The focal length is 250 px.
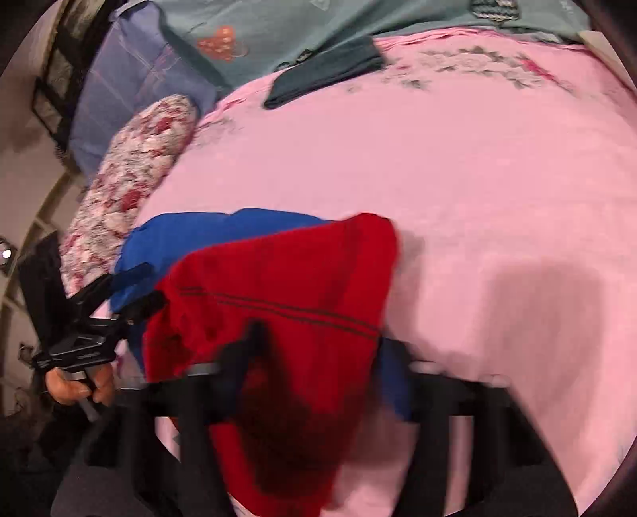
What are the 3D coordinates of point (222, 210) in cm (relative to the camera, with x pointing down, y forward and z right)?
(-6.5, 30.1, -12.1)

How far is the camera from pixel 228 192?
323 millimetres

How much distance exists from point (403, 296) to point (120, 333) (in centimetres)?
20.6

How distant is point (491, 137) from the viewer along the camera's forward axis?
0.163 metres

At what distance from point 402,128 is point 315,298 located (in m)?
0.209

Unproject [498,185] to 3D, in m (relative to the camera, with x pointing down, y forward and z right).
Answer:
(-0.056, 0.140, 0.137)

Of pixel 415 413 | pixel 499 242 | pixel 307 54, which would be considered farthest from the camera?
pixel 307 54

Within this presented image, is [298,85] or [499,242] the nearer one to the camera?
[499,242]

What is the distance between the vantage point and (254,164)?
12.94 inches

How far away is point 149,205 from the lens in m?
0.540

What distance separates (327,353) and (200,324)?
95mm

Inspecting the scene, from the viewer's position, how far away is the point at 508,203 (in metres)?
0.130

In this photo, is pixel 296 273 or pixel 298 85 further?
pixel 298 85

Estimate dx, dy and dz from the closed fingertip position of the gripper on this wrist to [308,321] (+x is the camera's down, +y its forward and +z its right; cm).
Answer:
(-0.7, -1.4, -0.5)

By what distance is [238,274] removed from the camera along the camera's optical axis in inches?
5.65

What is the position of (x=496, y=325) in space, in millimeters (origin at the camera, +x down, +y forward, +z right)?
(34, 99, 95)

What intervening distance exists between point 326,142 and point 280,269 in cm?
20.3

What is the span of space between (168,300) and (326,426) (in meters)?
0.158

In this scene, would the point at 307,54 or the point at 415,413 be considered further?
the point at 307,54

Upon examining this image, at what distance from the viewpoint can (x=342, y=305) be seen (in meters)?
0.111

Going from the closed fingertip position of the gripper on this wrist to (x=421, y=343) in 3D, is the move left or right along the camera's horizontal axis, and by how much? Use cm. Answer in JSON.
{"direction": "right", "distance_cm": 5.5}

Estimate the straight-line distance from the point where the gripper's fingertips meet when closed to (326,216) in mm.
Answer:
105

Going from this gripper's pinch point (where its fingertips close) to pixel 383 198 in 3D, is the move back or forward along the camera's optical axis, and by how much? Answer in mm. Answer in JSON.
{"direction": "forward", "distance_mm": 56}

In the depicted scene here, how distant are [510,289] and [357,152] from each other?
192mm

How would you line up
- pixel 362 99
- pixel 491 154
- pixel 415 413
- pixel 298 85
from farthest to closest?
pixel 298 85, pixel 362 99, pixel 491 154, pixel 415 413

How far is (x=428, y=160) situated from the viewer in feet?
0.602

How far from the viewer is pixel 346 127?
268mm
